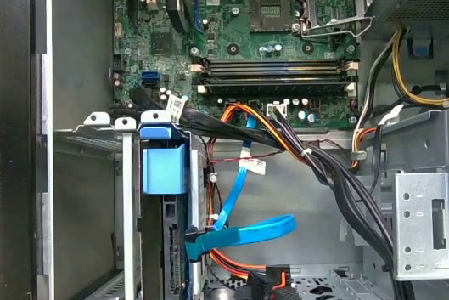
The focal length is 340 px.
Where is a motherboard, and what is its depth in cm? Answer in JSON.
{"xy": [211, 35], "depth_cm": 33.7}
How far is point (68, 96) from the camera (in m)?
0.235
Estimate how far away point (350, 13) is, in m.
0.337
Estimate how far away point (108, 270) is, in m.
0.314
